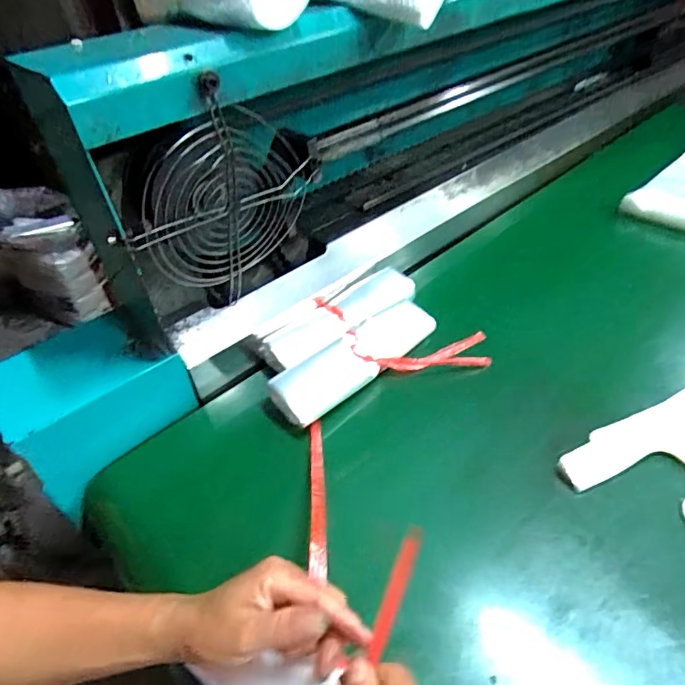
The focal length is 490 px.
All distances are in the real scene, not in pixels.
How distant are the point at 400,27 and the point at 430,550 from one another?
460mm

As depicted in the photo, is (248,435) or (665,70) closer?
(248,435)

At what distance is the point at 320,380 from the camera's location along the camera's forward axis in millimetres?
516

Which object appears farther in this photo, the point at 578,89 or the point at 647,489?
the point at 578,89

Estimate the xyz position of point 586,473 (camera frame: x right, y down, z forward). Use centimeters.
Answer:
(21.9, 11.8, 43.7)

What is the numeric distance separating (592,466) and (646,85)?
88.3 cm

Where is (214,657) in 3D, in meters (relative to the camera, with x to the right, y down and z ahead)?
(-0.080, 0.198, 0.305)

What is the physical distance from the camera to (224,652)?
0.989ft

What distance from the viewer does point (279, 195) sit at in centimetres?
49.2

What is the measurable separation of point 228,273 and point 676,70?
1.067 meters

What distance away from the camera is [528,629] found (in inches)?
14.14

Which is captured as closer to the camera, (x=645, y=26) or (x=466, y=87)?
(x=466, y=87)

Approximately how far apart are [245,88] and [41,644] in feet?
1.415

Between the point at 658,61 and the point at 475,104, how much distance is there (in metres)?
0.589

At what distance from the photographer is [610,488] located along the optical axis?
16.97 inches

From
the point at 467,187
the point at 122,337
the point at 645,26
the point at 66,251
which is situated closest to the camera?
the point at 122,337

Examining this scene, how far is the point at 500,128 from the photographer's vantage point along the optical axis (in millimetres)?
794

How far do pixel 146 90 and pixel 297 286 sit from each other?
282 mm

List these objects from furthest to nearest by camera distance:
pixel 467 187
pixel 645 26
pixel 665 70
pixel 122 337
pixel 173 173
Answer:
1. pixel 665 70
2. pixel 645 26
3. pixel 467 187
4. pixel 122 337
5. pixel 173 173

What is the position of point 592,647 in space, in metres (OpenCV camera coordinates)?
(0.180, 0.219, 0.349)

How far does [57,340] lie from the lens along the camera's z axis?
1.721 ft

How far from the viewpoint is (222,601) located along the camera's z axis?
12.56 inches

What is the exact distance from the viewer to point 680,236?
698mm
